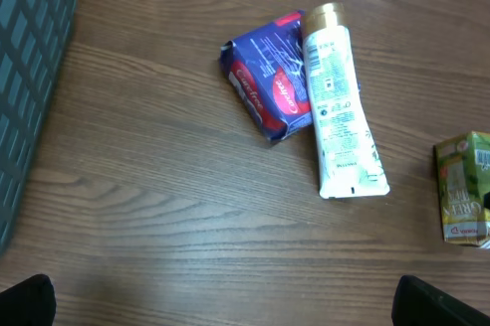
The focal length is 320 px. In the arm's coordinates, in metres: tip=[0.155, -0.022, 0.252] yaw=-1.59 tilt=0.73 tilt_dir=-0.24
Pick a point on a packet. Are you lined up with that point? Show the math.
Packet: pixel (468, 157)
Spot straight below the gripper: (169, 270)
Error right in the image ≈ 0.347 m
Error up in the image ≈ 0.135 m
Image right, in the arm's axes = (cos(yaw), sin(yaw)) = (cos(-1.59), sin(-1.59)) = (-0.019, -1.000)
Image up, in the arm's axes = (-sin(yaw), cos(yaw)) = (1.000, -0.019)
Move = error right · image right + error up · image up = 0.347 · (-0.019, -1.000) + 0.135 · (1.000, -0.019) = (0.128, -0.350) m
New position = tip + move = (0.155, -0.022) + (0.128, -0.350) = (0.283, -0.372) m
Distance to move = √(0.128² + (-0.350)²) = 0.373 m
Lined up (within 0.02 m)? 0.373 ≥ 0.02, so no
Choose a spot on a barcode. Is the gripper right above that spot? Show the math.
Barcode: pixel (488, 158)
Spot straight below the gripper: (169, 270)
Error right in the image ≈ 0.367 m
Error up in the image ≈ 0.132 m
Image right, in the arm's axes = (cos(yaw), sin(yaw)) = (cos(-1.59), sin(-1.59)) = (-0.019, -1.000)
Image up, in the arm's axes = (-sin(yaw), cos(yaw)) = (1.000, -0.019)
Move = error right · image right + error up · image up = 0.367 · (-0.019, -1.000) + 0.132 · (1.000, -0.019) = (0.125, -0.370) m
New position = tip + move = (0.155, -0.022) + (0.125, -0.370) = (0.280, -0.392) m
Distance to move = √(0.125² + (-0.370)²) = 0.391 m
Lined up (within 0.02 m)? 0.391 ≥ 0.02, so no
